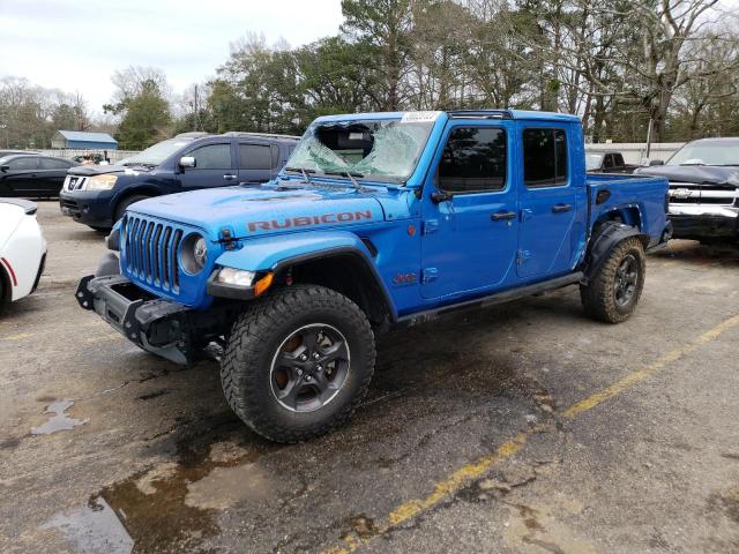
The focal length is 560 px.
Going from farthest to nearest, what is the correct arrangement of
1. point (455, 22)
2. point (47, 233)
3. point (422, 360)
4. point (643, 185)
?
point (455, 22) → point (47, 233) → point (643, 185) → point (422, 360)

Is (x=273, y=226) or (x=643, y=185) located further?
(x=643, y=185)

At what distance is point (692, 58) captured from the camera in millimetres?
22656

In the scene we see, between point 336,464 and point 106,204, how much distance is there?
7858 millimetres

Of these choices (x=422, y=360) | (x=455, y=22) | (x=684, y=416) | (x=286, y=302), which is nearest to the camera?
(x=286, y=302)

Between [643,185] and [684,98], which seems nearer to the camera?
[643,185]

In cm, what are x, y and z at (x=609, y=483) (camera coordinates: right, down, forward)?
(121, 104, 285)

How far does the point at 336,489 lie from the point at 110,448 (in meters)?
1.34

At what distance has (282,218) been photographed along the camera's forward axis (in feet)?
10.1

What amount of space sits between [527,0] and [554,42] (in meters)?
3.73

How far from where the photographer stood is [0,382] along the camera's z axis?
13.0ft

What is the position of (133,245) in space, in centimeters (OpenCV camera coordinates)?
(-149, -20, 354)

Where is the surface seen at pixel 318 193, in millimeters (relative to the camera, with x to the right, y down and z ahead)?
(-337, -549, 3684)

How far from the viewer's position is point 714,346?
4867mm

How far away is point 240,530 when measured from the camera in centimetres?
247

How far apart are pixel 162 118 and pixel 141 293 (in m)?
61.2

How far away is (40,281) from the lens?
6.86 meters

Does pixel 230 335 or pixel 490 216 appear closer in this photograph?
pixel 230 335

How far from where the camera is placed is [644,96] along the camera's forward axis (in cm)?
2225

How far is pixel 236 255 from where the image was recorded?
2852mm

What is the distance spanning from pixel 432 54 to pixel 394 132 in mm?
25554

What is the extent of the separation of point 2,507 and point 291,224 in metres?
1.93

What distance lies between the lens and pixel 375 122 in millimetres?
4117
